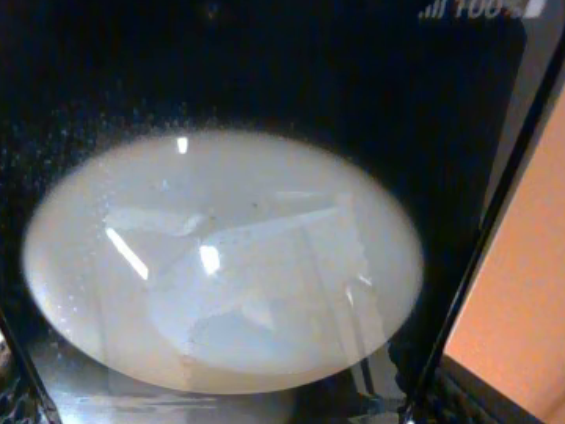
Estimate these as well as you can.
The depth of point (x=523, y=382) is 92.6 cm.
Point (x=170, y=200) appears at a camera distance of 6.5 cm.
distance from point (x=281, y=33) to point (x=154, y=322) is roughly 4.7 cm
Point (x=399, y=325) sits 8.1 cm from the camera.
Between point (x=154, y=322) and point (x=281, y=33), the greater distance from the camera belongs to point (x=154, y=322).
